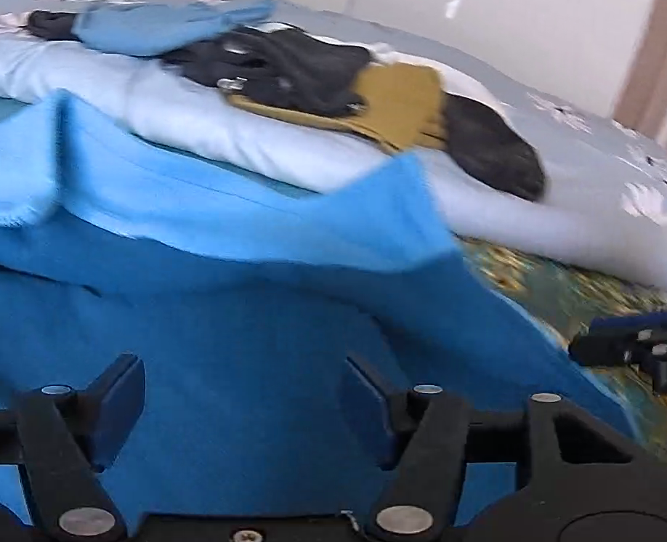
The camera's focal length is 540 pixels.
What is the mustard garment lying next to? Dark, crumpled clothes.
In this picture, how far from the camera is pixel (147, 110), in centimeters? Digits only. 52
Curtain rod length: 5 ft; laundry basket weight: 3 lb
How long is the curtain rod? 5 ft
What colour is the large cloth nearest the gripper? The large cloth is blue.
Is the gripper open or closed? The gripper is open.
What depth would a depth sensor at the camera report for the bright blue garment at (169, 314), in centimeters? Digits only. 32
Find the distance between the bright blue garment at (169, 314) and the spot at (568, 197). I need it in centimeters. Digits only. 51
